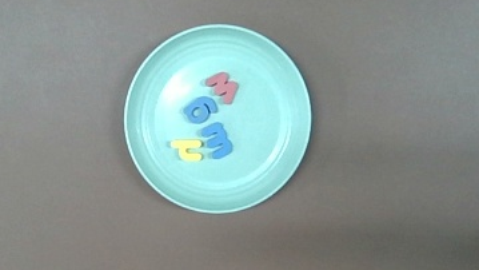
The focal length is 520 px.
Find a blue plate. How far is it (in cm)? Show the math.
Position in the image: (218, 110)
Edge pixels: (217, 26), (217, 213)
Span in pixels = 213 − 26 = 187 px
True span ≈ 19.9 cm
Depth = focal length × true span ÷ span in pixels = 520 × 19.9 ÷ 187 = 55.3 cm
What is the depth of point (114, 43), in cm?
56.5
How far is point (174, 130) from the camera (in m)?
0.58
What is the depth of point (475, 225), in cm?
58.9
